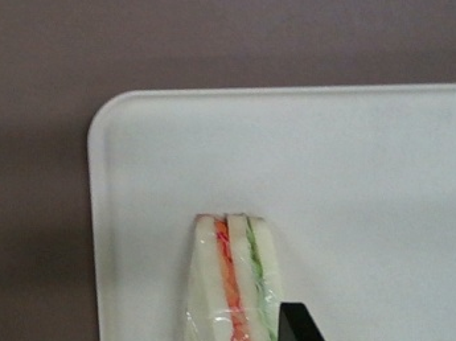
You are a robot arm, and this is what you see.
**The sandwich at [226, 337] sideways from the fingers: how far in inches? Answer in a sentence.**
It's 1.8 inches right.

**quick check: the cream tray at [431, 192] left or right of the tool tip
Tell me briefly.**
Easy: right.

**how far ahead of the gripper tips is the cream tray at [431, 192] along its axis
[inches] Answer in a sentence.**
I'd say 6.8 inches.

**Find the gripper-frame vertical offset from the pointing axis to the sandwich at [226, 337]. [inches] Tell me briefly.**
Target offset 3.2 inches down.

